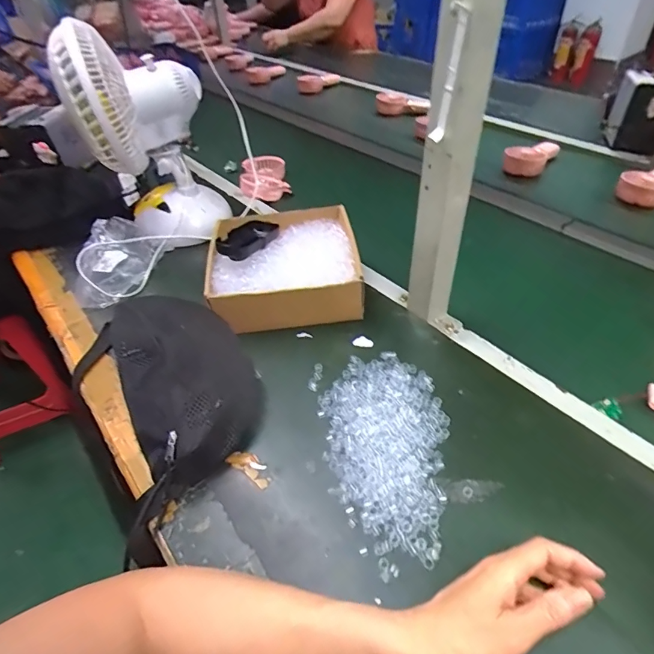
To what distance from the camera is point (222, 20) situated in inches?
79.64

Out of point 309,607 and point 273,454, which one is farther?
point 273,454

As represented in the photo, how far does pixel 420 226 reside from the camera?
0.532m

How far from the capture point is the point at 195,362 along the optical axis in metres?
0.501

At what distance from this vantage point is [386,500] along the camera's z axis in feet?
1.361

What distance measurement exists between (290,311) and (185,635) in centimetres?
36.1

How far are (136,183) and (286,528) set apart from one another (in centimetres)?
69.1

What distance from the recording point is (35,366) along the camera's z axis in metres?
1.197

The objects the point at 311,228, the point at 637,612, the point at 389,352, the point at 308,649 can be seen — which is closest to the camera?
the point at 308,649

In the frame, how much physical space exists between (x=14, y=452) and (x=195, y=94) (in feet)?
3.874

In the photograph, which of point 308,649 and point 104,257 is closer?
point 308,649

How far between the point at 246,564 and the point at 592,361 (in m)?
0.609

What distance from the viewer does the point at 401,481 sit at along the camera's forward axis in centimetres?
42.6

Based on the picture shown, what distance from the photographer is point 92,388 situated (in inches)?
21.63

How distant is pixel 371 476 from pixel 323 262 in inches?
11.36

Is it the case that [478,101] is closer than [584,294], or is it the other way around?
[478,101]

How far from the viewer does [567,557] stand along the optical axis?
0.326 meters

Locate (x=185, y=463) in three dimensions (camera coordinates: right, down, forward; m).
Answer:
(-0.139, 0.134, 0.436)

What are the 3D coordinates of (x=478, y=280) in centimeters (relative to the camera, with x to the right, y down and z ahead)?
(25.2, -7.7, 73.8)

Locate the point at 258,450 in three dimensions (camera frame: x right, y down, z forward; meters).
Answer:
(-0.074, 0.133, 0.480)

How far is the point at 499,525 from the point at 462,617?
0.402ft

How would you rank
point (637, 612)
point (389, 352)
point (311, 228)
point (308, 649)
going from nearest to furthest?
point (308, 649)
point (637, 612)
point (389, 352)
point (311, 228)

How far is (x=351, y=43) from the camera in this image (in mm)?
1936
